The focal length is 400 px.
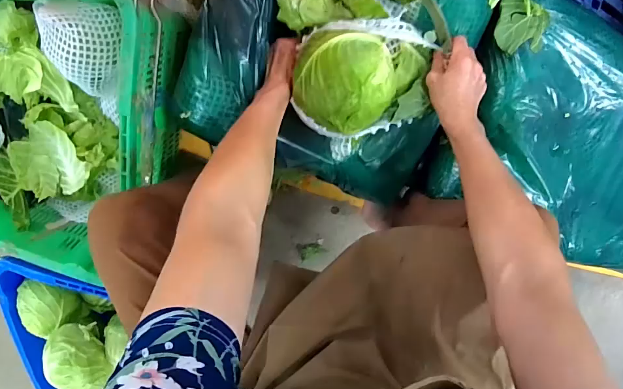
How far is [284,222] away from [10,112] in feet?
2.04

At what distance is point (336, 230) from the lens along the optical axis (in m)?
0.94

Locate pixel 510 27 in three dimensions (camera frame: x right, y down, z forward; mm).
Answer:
(297, -238, 505)

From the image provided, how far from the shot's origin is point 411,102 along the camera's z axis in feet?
1.61

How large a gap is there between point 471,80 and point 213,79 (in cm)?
34.3

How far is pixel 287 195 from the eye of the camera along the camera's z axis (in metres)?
0.88

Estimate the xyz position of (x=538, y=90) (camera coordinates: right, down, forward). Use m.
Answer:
(0.343, -0.145, 0.520)

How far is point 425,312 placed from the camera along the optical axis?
474 mm

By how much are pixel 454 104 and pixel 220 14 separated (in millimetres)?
332

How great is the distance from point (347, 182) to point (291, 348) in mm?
253

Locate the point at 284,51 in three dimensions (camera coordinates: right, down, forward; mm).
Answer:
(-38, -198, 533)

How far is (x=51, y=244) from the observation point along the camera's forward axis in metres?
0.60

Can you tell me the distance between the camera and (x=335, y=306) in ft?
1.66

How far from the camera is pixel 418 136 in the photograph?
560 millimetres

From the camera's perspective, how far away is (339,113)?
47.0 cm

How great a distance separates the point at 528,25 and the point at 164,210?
569mm

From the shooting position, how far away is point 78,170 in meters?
0.64
